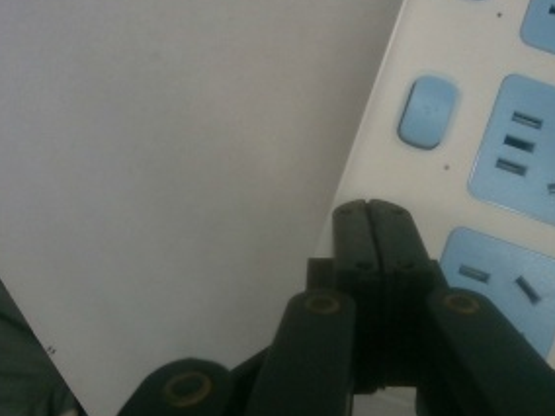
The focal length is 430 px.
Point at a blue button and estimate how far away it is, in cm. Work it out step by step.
Position in the image: (432, 98)
Edge pixels: (416, 147), (439, 78)
Size in the image = √((439 − 416)² + (147 − 78)²) = 73 px
True size ≈ 1.8 cm
Depth = focal length × true size ÷ size in the image = 430 × 1.8 ÷ 73 = 10.6 cm
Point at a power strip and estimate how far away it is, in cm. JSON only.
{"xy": [526, 55], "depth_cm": 10.9}
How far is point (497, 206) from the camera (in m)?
0.109
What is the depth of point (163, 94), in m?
0.142
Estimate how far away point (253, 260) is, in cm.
14.1
